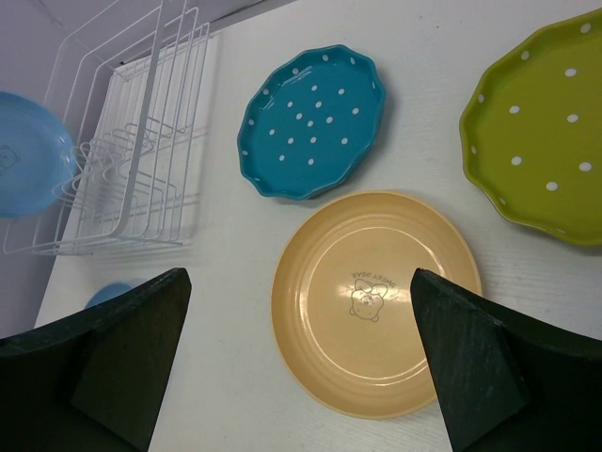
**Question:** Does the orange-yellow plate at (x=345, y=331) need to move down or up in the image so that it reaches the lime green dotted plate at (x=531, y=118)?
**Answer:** Up.

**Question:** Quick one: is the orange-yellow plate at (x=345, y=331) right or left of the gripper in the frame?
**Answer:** Right.

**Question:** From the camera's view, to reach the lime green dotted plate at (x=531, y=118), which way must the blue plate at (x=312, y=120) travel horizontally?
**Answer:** Right.

